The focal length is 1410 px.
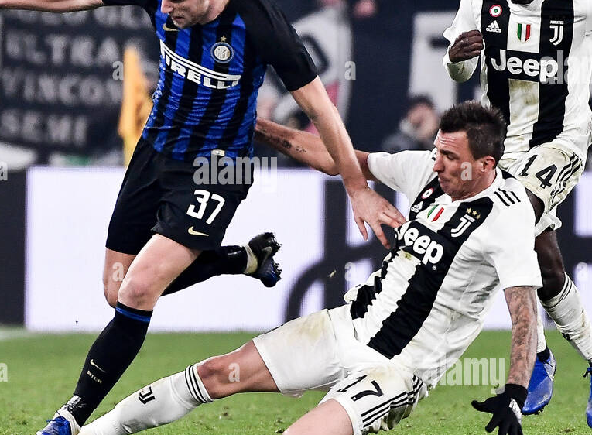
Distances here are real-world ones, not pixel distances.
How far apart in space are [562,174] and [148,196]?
6.03ft

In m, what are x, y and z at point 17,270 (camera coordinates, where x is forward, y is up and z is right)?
(10.62, -0.40, -2.12)

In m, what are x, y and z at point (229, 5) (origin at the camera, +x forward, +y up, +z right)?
(5.42, 0.82, -0.26)

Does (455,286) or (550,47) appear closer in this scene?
(455,286)

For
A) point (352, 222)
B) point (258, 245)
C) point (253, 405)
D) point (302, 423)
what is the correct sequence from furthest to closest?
point (352, 222)
point (253, 405)
point (258, 245)
point (302, 423)

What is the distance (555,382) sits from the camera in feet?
26.9

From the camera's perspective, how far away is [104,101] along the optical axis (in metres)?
11.6

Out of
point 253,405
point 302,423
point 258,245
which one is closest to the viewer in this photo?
point 302,423

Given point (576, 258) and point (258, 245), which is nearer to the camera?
point (258, 245)

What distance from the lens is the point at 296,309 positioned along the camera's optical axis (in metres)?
10.4

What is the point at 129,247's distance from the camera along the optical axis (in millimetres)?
5836

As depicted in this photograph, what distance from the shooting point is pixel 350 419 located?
5.03 m

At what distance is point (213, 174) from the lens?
18.5ft

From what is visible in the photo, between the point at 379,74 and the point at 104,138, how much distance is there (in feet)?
7.58

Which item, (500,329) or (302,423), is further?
(500,329)

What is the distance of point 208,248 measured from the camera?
551 cm

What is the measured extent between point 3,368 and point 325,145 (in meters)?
3.89

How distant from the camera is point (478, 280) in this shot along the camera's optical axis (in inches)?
206

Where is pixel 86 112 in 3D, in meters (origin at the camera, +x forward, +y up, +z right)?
(11.57, 0.87, -1.73)

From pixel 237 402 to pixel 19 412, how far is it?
133cm

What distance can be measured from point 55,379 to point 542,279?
3.12m

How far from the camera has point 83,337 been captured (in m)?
10.4

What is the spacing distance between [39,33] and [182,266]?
6.60 m
